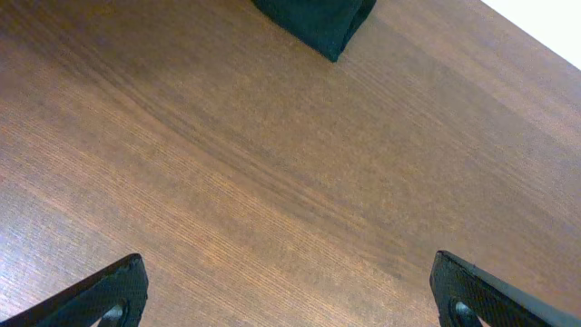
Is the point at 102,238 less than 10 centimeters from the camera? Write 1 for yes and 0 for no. 0
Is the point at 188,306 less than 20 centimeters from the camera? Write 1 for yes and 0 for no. 0
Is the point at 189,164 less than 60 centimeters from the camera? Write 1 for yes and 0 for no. 1
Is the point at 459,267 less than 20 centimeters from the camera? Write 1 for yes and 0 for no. 1
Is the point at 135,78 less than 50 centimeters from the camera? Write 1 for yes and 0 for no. 1
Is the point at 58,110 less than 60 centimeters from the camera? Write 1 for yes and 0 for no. 1
